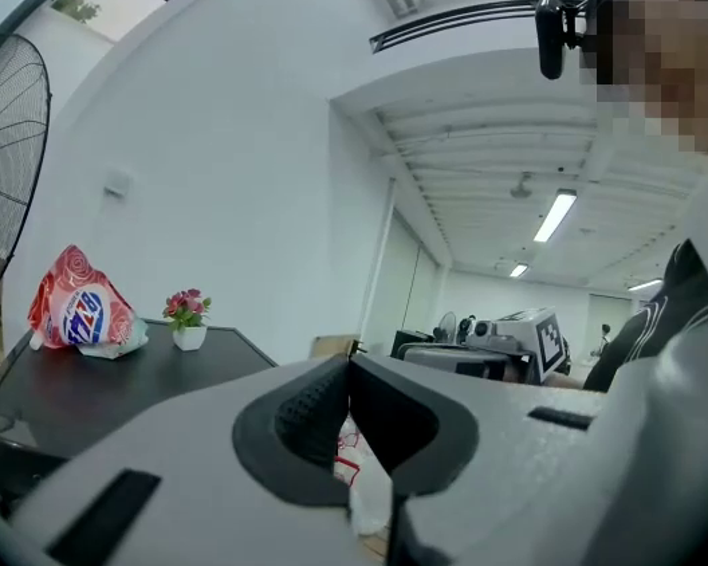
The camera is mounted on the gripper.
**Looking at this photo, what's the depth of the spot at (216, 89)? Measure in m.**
The camera is 0.558 m from the spot at (216, 89).

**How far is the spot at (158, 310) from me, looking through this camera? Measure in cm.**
The camera is 64.8 cm from the spot at (158, 310).

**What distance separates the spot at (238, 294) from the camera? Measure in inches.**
I'd say 37.3 in.

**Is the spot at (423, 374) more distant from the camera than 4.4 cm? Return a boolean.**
True

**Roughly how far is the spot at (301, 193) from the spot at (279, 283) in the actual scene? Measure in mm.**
Estimated: 565 mm.

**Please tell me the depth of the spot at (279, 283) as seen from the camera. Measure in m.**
1.148 m, roughly.

